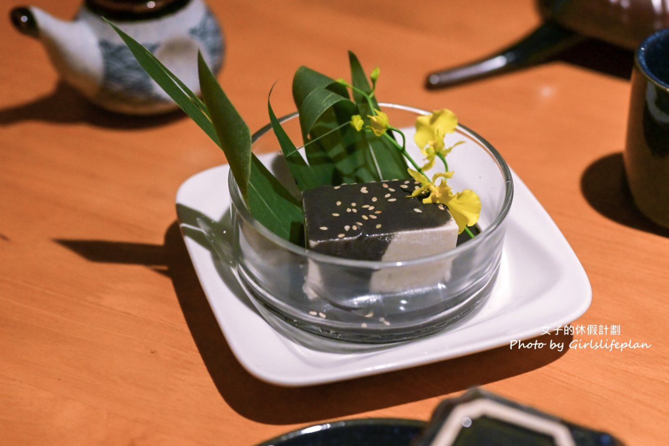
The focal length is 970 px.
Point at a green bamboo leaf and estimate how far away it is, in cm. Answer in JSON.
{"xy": [248, 165], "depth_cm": 34.7}
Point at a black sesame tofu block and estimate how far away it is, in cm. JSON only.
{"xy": [376, 221], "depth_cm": 35.6}
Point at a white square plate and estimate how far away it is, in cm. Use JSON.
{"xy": [498, 321], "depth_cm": 35.6}
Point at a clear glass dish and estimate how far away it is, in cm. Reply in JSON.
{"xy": [393, 282], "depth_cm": 34.2}
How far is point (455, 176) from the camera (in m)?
0.414
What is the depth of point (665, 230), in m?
0.433
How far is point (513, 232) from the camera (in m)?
0.401
